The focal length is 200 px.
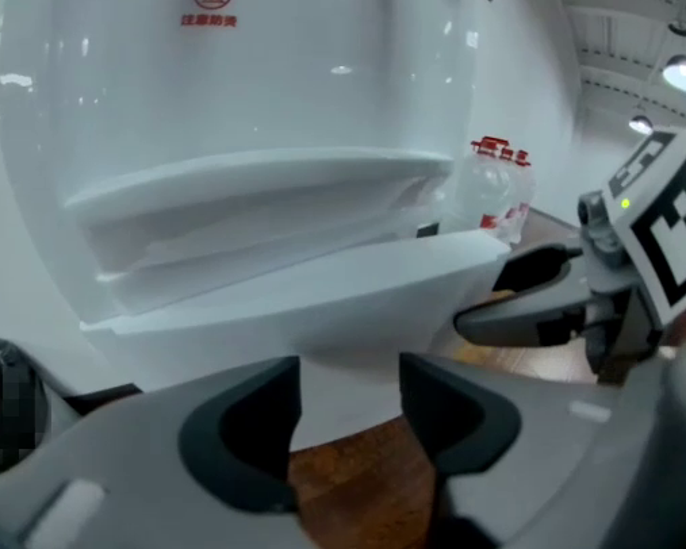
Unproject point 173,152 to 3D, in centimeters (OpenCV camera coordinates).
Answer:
(-8.0, -5.6, 6.9)

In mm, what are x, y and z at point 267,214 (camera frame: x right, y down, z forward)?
(-28, -22, 69)

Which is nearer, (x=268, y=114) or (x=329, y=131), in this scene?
(x=268, y=114)

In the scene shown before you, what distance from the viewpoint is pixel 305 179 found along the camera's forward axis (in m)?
0.062

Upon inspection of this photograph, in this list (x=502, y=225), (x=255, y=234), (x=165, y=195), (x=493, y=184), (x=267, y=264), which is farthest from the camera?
(x=502, y=225)

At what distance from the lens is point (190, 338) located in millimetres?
85

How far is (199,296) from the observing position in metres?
0.083

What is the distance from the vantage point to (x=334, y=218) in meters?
0.092

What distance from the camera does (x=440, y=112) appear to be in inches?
5.07

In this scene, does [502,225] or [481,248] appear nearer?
[481,248]

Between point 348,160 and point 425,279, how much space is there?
3.07 inches

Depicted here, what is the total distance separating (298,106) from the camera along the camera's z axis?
90mm

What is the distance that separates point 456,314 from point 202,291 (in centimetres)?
16.8

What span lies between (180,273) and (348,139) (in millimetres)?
123

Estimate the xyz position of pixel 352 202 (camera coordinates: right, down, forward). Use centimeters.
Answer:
(0.4, -3.3, 9.0)

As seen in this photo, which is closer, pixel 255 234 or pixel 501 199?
pixel 255 234

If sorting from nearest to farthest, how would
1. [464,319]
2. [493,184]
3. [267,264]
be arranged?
[267,264] < [464,319] < [493,184]

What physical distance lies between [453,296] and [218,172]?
150mm

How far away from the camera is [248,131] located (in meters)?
0.084

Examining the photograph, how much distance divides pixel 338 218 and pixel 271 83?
82 millimetres

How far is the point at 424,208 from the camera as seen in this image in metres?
0.159

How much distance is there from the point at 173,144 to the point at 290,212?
0.070 meters

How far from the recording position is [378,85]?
0.105m
